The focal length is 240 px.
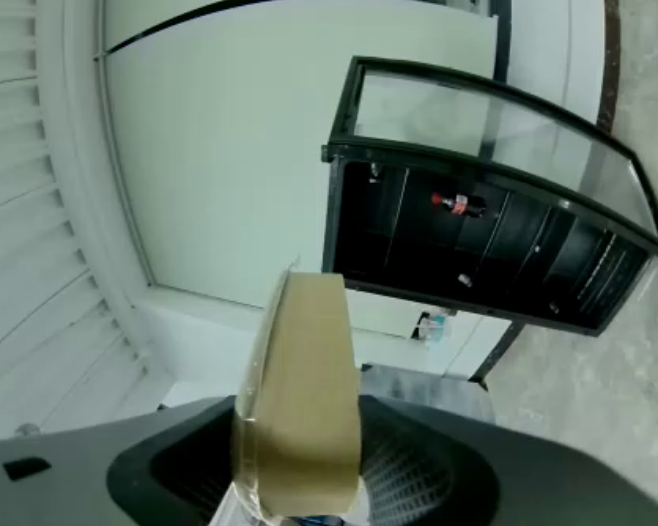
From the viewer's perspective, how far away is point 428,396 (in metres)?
1.197

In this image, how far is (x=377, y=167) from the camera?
55.3cm

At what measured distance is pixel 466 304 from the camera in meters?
0.641

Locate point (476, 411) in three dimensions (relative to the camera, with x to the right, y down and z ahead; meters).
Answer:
(0.872, 0.822, 1.120)

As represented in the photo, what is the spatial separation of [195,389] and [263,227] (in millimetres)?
2080

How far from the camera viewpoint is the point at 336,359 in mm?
104

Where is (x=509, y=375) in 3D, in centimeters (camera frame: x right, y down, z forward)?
(105.1, 61.0, 112.3)

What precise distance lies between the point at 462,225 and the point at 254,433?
922 mm

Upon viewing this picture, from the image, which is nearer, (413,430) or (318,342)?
(413,430)

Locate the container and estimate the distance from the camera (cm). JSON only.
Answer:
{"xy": [299, 392], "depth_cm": 9.1}

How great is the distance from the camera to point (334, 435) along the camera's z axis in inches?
3.15

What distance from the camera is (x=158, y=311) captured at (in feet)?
5.044

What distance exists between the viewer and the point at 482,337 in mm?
1156

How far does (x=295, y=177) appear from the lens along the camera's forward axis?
110.1cm

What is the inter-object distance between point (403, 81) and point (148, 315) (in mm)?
2204

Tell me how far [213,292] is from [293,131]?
3.974 ft

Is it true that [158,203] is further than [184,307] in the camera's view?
No

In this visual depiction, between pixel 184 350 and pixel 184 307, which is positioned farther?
pixel 184 350
